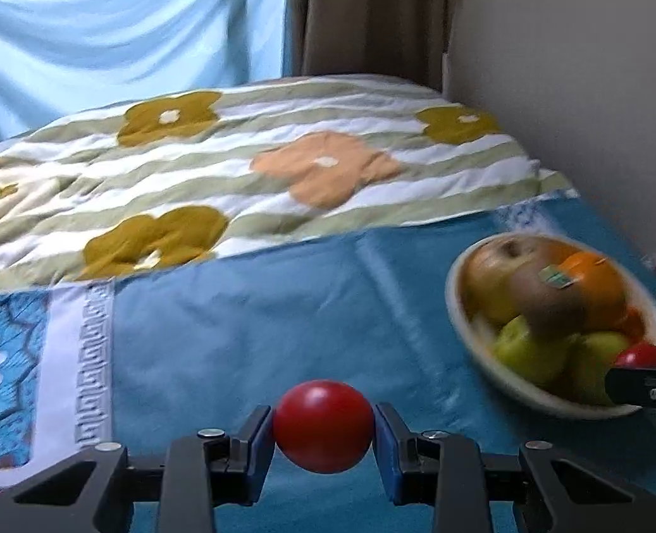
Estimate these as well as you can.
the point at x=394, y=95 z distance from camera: 126 centimetres
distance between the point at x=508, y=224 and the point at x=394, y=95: 89 centimetres
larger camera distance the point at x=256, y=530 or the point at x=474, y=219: the point at x=474, y=219
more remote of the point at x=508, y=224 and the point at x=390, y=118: the point at x=390, y=118
